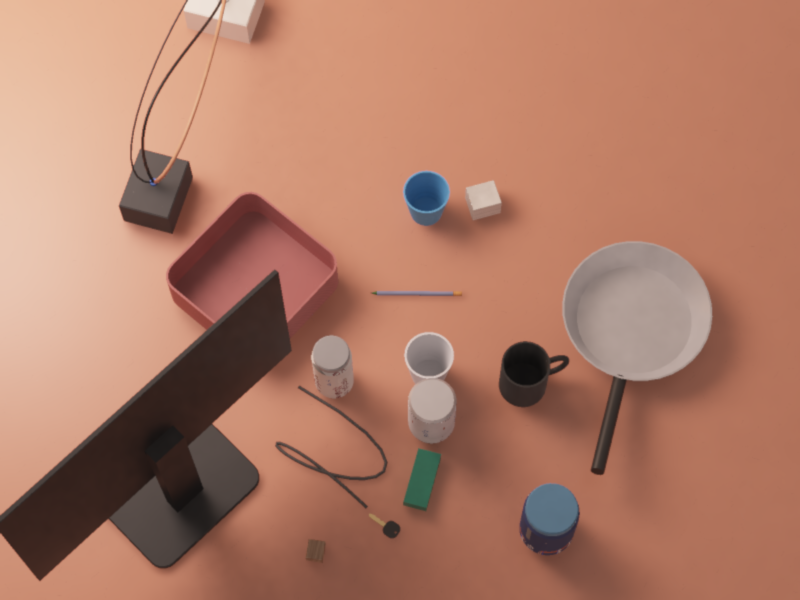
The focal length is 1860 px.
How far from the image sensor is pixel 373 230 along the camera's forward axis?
307.4cm

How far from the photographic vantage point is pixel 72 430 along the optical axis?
2948mm

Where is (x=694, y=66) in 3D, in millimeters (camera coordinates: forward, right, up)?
(3185, 505, 401)

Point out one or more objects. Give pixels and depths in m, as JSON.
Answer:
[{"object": "jar", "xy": [332, 367], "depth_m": 2.844}]

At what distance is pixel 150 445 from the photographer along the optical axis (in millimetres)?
2646

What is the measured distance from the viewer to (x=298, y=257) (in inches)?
120.20

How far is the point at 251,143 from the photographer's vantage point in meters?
3.134

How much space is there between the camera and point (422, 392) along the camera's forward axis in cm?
285.3

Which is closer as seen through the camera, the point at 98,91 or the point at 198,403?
the point at 198,403

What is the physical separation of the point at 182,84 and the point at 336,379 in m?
0.637

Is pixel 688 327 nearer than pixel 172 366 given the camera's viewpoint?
No

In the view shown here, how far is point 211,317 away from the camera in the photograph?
3014 millimetres

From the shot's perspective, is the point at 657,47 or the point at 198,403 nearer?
the point at 198,403

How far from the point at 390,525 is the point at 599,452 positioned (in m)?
0.343

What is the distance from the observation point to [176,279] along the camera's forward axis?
302.7cm

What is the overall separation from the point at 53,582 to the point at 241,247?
2.041 feet

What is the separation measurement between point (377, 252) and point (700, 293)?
530 mm

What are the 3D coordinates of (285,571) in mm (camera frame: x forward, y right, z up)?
(2862, -177, -419)
